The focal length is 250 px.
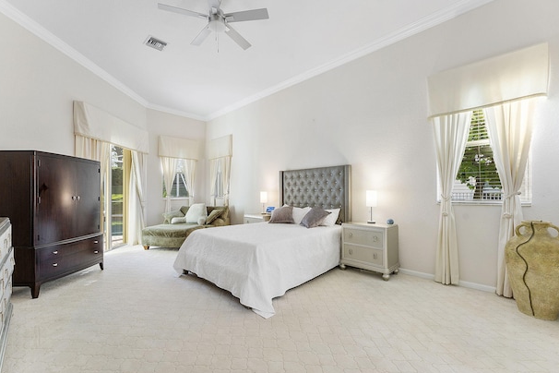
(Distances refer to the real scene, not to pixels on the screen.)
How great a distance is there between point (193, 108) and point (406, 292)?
6219 mm

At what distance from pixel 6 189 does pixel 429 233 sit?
518cm

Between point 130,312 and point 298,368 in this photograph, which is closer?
point 298,368

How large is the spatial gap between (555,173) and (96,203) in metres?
5.84

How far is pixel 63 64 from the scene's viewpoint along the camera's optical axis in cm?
387

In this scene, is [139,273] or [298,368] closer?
[298,368]

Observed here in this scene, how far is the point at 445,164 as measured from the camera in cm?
309

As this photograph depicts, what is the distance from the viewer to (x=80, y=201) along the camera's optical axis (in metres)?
3.59

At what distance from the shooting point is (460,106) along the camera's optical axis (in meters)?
2.96

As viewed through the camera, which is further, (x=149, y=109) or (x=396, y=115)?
(x=149, y=109)

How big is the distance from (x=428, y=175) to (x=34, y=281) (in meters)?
4.97

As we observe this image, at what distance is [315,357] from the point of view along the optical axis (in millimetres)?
1775

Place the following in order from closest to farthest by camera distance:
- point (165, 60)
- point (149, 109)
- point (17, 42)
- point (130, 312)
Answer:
1. point (130, 312)
2. point (17, 42)
3. point (165, 60)
4. point (149, 109)

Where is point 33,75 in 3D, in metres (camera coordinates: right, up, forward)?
(-3.31, 1.50, 3.44)

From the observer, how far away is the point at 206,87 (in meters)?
5.28

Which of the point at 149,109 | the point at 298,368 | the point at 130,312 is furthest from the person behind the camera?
the point at 149,109

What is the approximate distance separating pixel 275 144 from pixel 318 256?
2.83m

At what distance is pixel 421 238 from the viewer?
11.0 ft

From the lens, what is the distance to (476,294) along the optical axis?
2.76 m

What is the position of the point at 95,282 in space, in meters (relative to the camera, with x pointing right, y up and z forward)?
(-2.46, -1.30, 3.36)

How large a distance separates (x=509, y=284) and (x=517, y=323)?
0.59 metres

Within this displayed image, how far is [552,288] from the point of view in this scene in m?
2.12

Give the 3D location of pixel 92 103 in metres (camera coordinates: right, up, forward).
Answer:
(-3.31, 1.46, 4.49)
